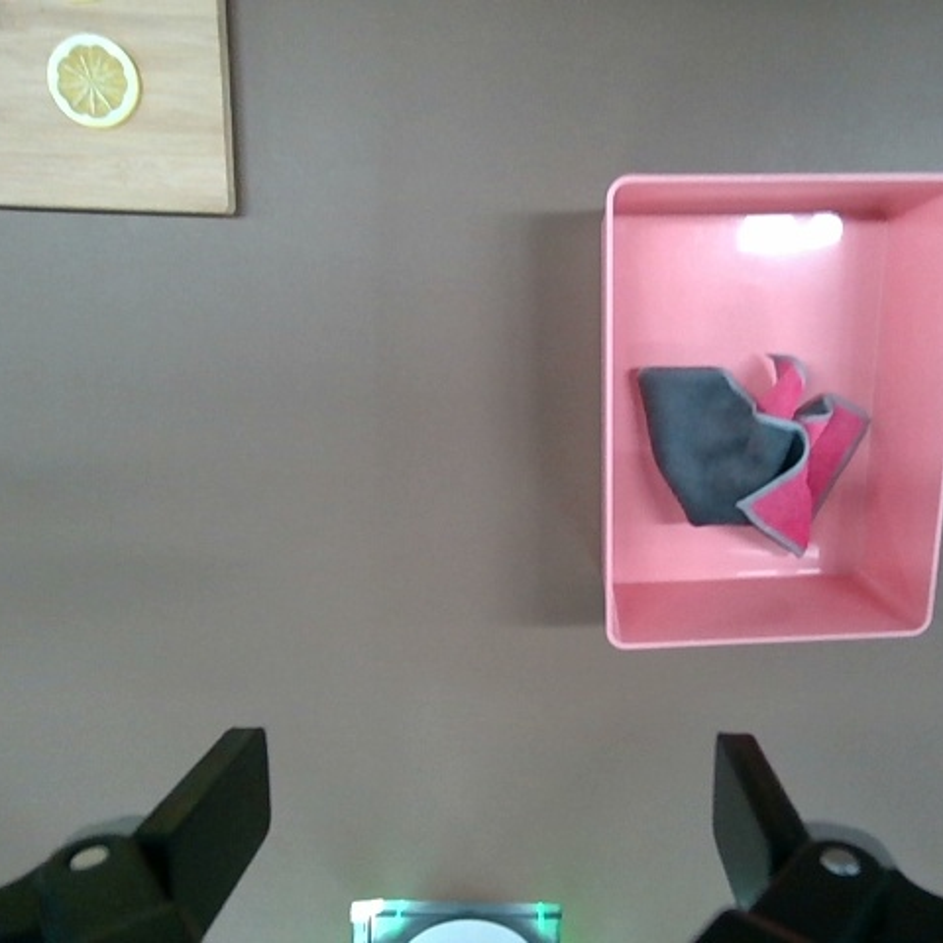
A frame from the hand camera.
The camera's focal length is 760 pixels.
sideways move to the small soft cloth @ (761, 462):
right by 173 millimetres
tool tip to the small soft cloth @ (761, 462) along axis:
407 millimetres
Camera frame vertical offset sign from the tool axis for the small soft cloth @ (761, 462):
up
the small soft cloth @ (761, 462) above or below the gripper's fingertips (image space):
above
